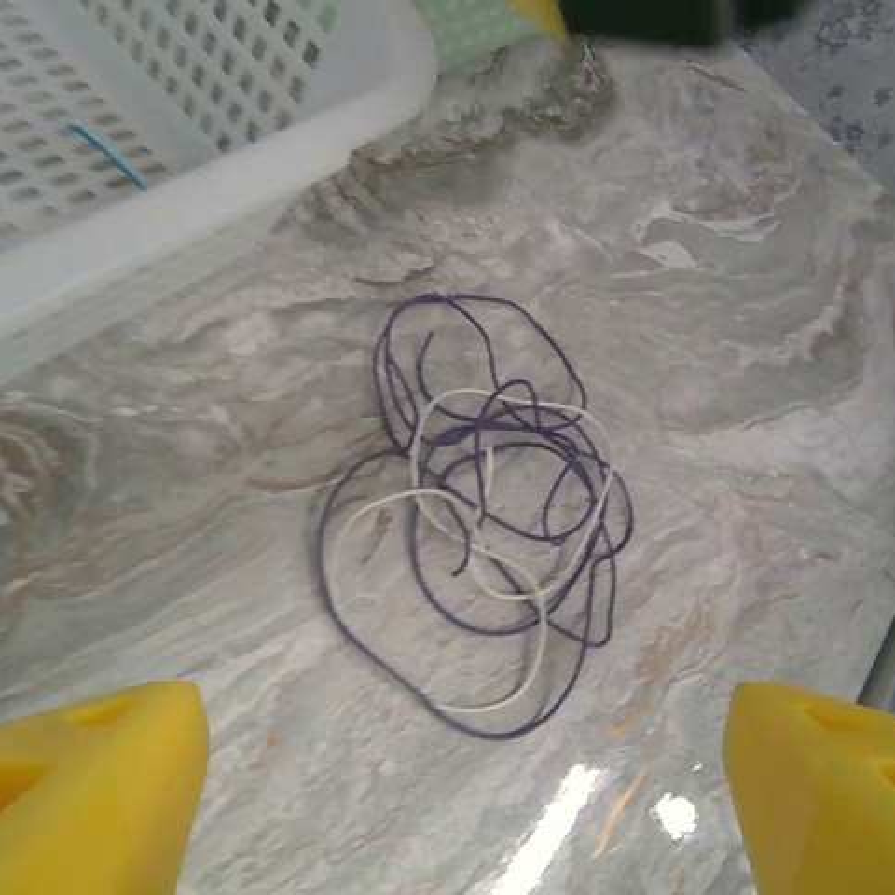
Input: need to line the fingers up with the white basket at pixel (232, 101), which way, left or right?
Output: left
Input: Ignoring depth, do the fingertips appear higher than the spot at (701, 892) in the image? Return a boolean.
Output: true
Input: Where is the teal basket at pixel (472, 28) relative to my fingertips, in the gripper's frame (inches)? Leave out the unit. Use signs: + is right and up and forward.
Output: (0.1, 4.1, 13.8)
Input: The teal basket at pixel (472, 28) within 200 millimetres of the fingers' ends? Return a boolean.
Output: false
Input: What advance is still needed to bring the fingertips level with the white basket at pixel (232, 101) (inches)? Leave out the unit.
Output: 9.3
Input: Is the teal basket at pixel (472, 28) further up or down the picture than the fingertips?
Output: up
